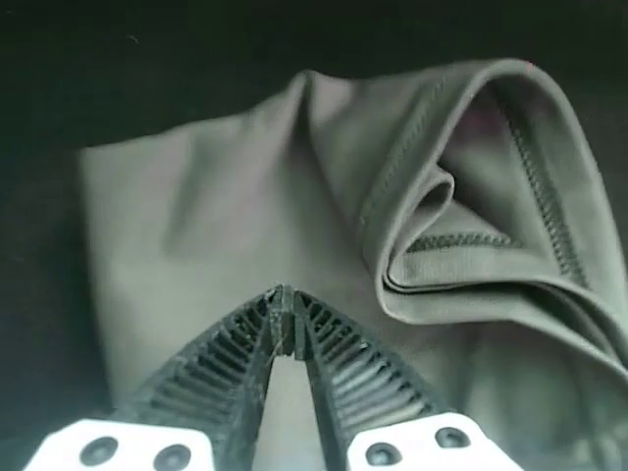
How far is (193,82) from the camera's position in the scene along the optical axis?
23.9cm

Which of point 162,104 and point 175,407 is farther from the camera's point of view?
point 162,104

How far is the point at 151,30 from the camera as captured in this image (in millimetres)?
238

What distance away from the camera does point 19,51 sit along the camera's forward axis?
8.75 inches

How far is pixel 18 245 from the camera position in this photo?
21.1 cm

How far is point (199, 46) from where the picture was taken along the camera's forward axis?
24.2 centimetres

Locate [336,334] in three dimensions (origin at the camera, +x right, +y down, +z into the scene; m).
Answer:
(0.002, 0.020, 0.090)

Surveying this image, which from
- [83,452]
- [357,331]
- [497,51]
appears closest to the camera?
[83,452]

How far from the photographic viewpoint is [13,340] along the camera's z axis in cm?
20.5

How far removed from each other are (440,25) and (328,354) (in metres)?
0.255

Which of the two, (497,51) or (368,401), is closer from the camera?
(368,401)

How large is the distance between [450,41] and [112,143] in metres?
0.206

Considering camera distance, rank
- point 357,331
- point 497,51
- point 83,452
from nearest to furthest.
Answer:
point 83,452 < point 357,331 < point 497,51

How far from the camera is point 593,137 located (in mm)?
287

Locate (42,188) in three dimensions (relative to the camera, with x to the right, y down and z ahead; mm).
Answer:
(-139, -23, 217)

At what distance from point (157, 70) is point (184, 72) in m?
0.014

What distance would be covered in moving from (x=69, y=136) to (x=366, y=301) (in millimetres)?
169

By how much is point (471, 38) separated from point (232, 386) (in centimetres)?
27.3

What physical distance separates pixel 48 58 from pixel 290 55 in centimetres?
12.5

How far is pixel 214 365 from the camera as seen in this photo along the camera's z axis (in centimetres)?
8.0

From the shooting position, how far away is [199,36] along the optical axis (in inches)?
9.56

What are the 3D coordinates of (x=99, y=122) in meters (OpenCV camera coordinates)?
(-0.116, -0.058, 0.226)
